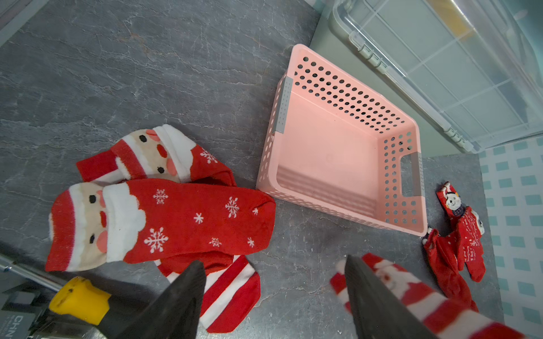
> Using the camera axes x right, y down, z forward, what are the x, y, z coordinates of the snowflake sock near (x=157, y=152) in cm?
(-13.3, -1.3, 21.7)
